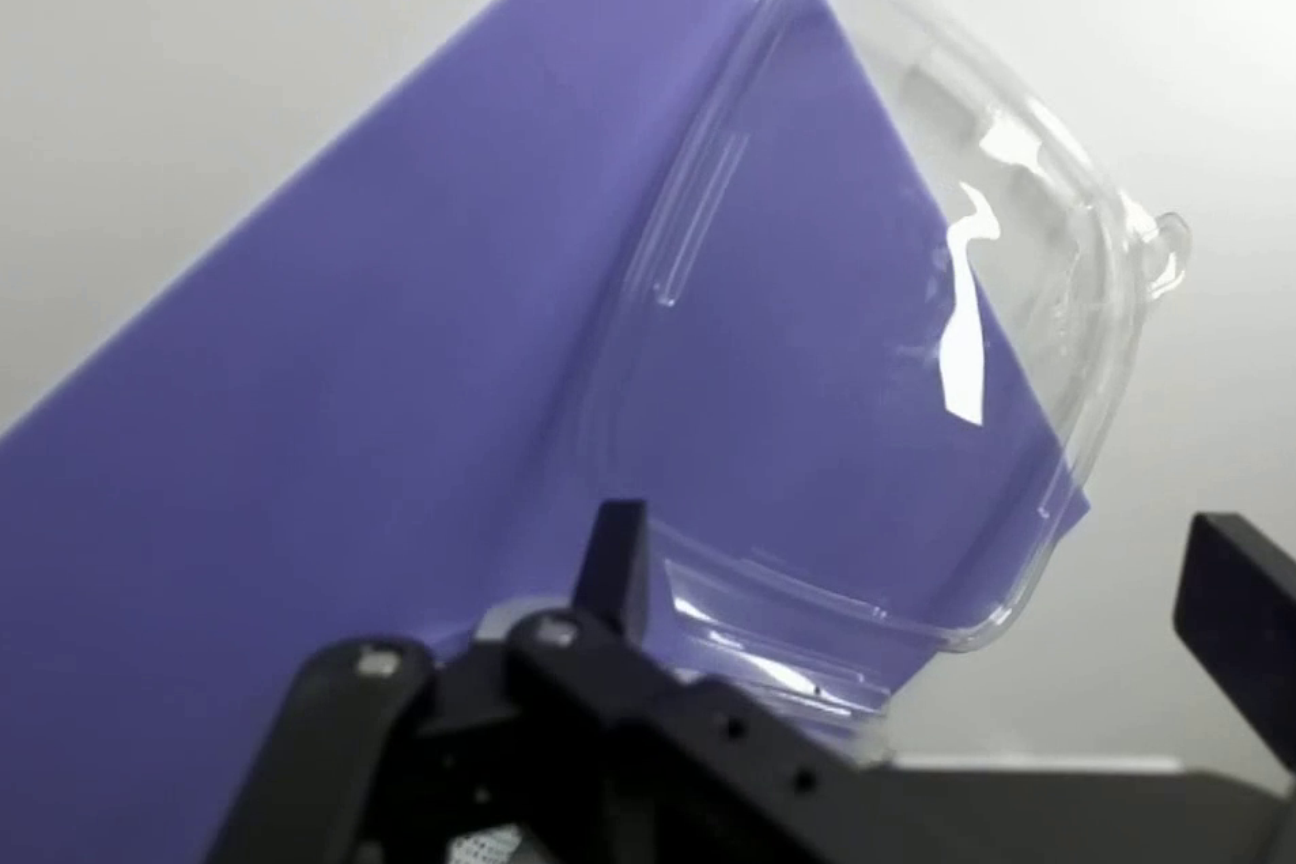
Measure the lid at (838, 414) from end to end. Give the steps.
Physical span ≈ 17.9 cm
Opposite edges: (720, 646), (1011, 79)
Apparent span = √((1011 - 720)² + (646 - 79)²) = 637 px
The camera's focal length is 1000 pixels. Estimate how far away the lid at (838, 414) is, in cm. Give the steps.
Distance from the camera = focal length · physical span / apparent span = 1000 · 17.9 / 637 = 28.1 cm
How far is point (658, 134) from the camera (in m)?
0.217
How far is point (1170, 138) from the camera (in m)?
0.293
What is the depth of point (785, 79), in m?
0.225
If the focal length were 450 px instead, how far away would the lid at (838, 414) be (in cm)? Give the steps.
Distance from the camera = focal length · physical span / apparent span = 450 · 17.9 / 637 = 12.6 cm
